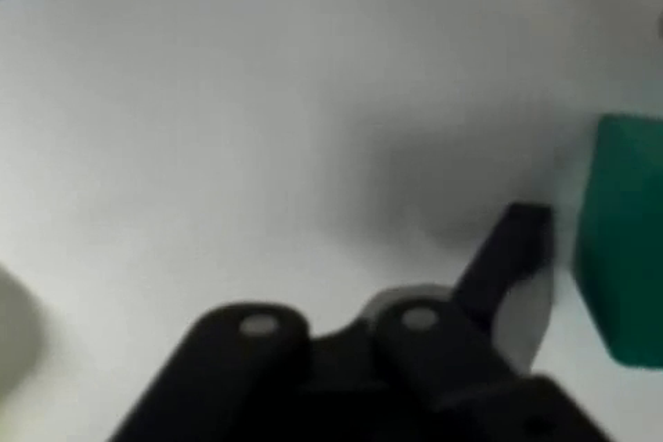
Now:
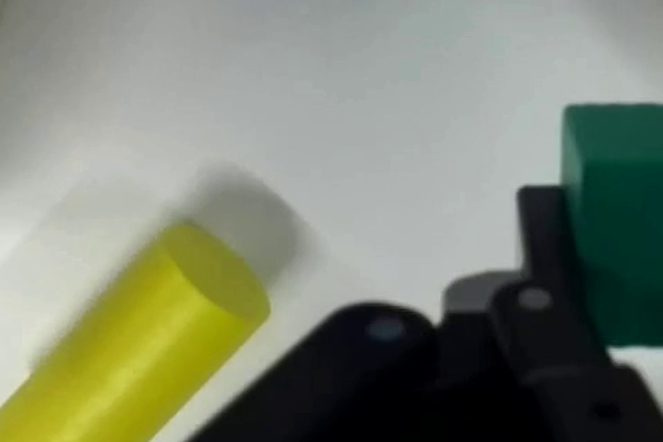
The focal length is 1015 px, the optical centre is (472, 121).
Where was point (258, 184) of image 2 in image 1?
out of view
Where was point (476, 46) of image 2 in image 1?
[308, 65]
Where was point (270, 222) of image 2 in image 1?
[5, 313]
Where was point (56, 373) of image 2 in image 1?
out of view
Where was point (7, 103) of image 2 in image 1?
out of view
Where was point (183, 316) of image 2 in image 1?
out of view
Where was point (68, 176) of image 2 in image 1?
out of view
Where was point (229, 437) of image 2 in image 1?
on the gripper
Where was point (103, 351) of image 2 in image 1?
out of view
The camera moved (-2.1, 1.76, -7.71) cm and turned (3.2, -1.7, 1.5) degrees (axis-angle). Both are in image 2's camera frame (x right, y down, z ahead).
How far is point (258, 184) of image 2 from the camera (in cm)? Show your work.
Same point in image 1: out of view, so can't triangulate
Depth ≈ 23.4 cm
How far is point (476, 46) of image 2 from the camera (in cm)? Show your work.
Same point in image 1: (308, 65)
Lens distortion: small
With the camera's turn undone = (308, 65) rotated by (-3.2, 1.7, -1.5) degrees = (338, 126)
Parallax in x = 338 − 476 = -138 px
Pixels from centre = 338 − 472 = -134 px
Depth = (focal length × move right − pixels from centre × move ahead) ÷ parallax = (1015 × (-2.1) − (-134) × (-7.71)) ÷ (-138) = (-2131.5 − 1033.14) ÷ (-138) = -3164.64 ÷ (-138) = 22.9 cm
